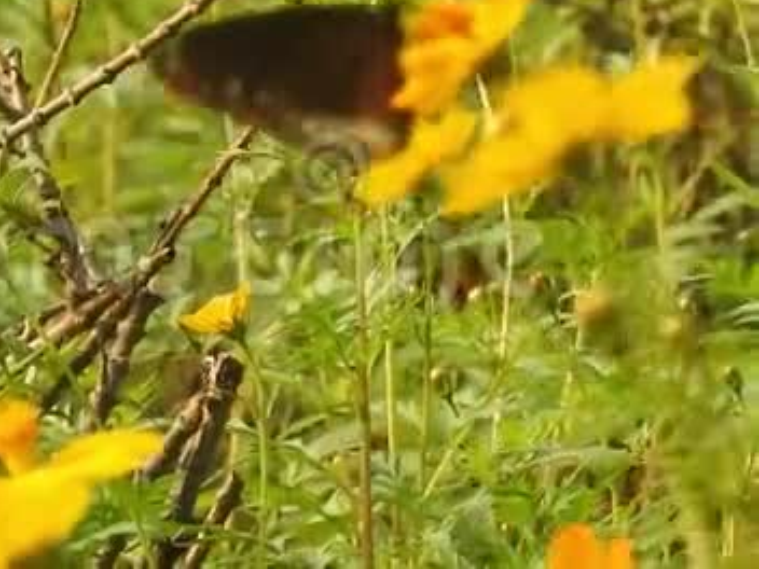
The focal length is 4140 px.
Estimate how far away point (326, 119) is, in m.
1.136
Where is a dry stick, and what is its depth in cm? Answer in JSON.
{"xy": [11, 130], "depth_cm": 121.7}
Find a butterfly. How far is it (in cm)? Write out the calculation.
Location: (298, 74)
Opposite edges: (154, 57), (399, 85)
Apparent size = √((399 − 154)² + (85 − 57)²) = 247 px
True size ≈ 6.8 cm
Depth = focal length × true size ÷ apparent size = 4140 × 6.8 ÷ 247 = 114.0 cm
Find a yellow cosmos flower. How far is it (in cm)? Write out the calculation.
Location: (566, 126)
Opposite edges: (445, 182), (697, 67)
Apparent size = √((697 − 445)² + (182 − 67)²) = 277 px
True size ≈ 6.1 cm
Depth = focal length × true size ÷ apparent size = 4140 × 6.1 ÷ 277 = 91.2 cm
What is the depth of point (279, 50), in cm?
112.9
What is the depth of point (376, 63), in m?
1.104
